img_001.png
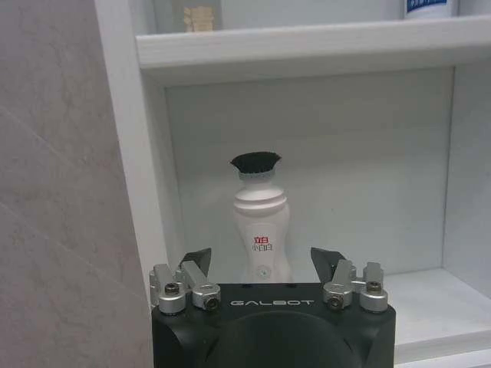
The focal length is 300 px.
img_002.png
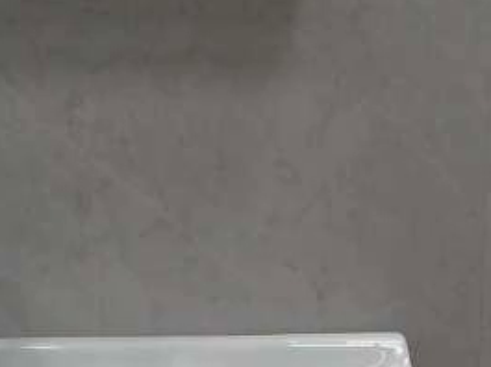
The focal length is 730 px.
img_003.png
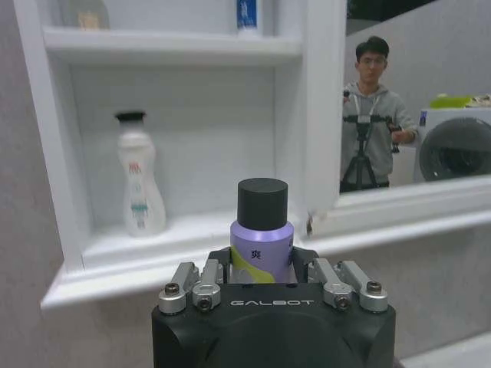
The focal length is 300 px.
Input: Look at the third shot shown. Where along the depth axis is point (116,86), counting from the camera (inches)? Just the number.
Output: 14.6
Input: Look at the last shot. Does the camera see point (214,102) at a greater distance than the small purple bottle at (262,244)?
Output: yes
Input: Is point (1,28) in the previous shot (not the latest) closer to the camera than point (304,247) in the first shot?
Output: no
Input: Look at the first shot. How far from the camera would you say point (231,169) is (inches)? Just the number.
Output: 10.1
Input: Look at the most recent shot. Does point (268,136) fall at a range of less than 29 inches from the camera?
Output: yes
